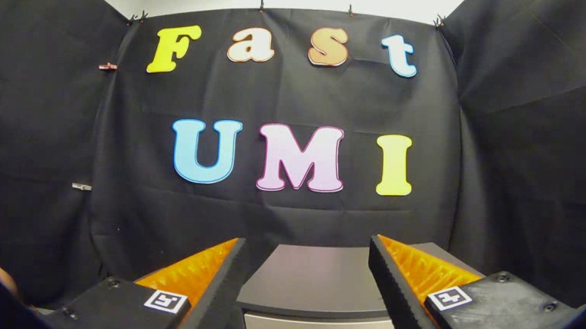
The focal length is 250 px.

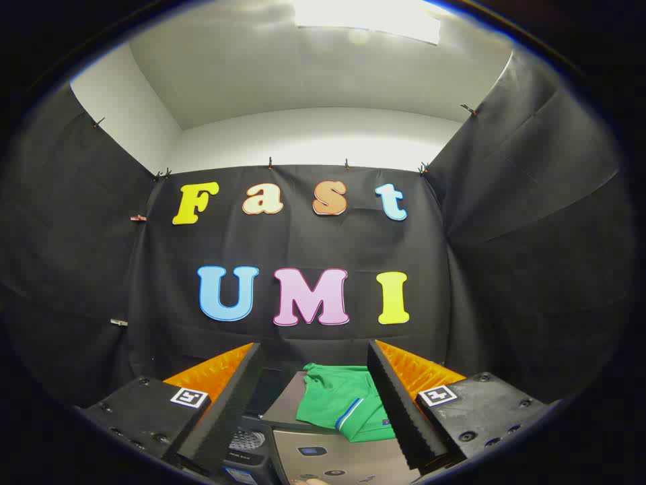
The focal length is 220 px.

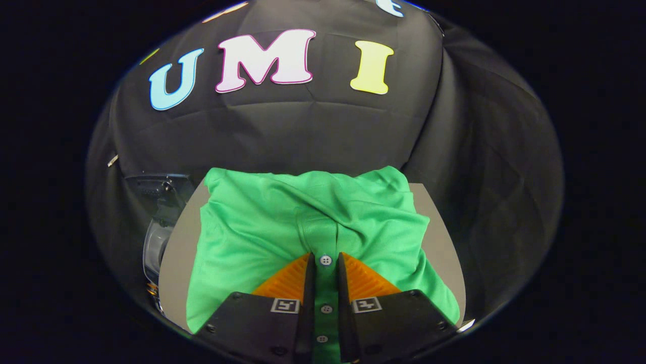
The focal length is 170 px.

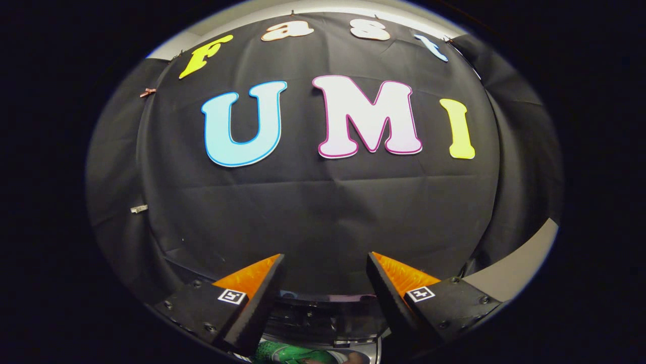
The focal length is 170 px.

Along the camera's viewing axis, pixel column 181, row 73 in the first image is 106.7cm out.
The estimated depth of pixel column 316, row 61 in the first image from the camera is 107.1cm.
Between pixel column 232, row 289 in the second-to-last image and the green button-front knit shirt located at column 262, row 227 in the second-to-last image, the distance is 7.6cm.
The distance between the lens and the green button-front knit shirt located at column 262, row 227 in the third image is 14.8cm.
